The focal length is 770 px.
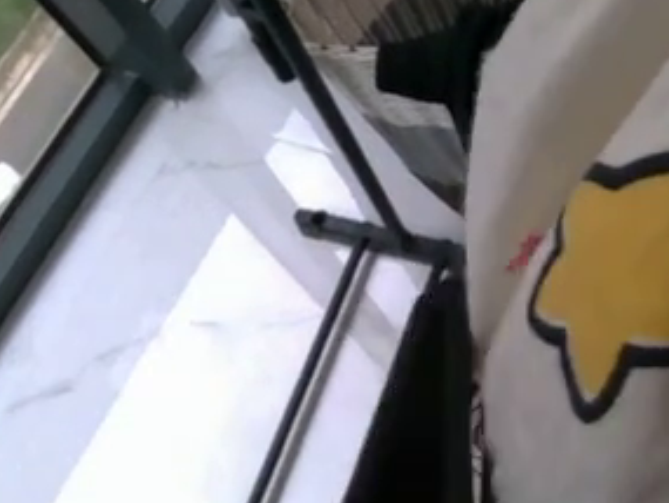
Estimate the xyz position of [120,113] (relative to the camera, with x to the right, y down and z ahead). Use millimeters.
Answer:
(-402, -259, 1547)

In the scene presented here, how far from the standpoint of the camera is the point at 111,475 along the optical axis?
1247 millimetres

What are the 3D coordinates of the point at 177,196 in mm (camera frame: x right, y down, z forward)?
(-286, -98, 1475)

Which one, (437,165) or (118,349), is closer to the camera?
(437,165)

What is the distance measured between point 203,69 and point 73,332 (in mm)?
579

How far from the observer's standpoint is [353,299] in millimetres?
1243

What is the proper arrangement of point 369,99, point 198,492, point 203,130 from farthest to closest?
point 203,130, point 198,492, point 369,99

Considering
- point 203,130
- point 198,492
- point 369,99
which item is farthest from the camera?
point 203,130

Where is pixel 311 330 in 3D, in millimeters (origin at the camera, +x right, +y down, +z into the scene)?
(-35, 130, 1251)

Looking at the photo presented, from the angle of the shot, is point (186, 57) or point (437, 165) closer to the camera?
point (437, 165)

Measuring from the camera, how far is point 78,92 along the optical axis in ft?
5.023

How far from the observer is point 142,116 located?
1.582m

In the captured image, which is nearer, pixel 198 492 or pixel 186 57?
pixel 198 492

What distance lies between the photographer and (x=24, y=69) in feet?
4.732

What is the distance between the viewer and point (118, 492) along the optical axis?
4.026 ft

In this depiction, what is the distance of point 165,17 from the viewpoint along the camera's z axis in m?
1.563

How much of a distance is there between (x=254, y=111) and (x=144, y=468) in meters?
0.689

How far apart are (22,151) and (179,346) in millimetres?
477

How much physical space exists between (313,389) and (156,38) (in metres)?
0.740

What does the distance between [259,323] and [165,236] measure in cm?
27.5

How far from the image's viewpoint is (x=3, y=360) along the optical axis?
1.416 m

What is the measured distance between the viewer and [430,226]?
49.90 inches

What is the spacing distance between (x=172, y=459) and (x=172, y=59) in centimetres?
75.9
